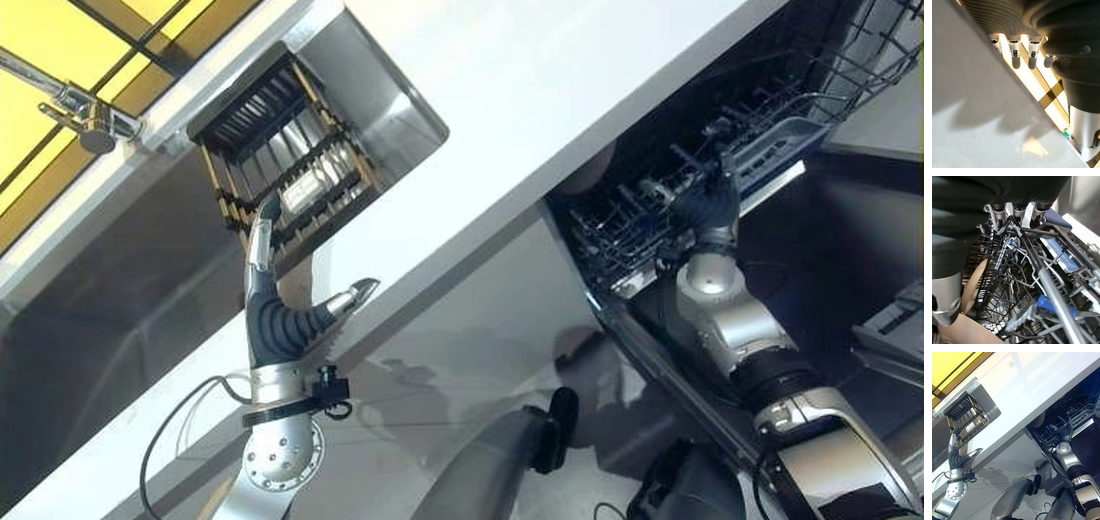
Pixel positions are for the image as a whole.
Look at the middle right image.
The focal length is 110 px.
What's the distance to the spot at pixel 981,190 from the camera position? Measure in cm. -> approx. 4.5cm
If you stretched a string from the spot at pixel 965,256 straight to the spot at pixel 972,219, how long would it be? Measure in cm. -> approx. 2.1cm
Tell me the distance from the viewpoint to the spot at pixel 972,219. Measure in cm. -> approx. 5.0cm
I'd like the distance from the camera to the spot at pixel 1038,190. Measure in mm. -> approx. 68mm
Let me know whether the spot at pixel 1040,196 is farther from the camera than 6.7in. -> no
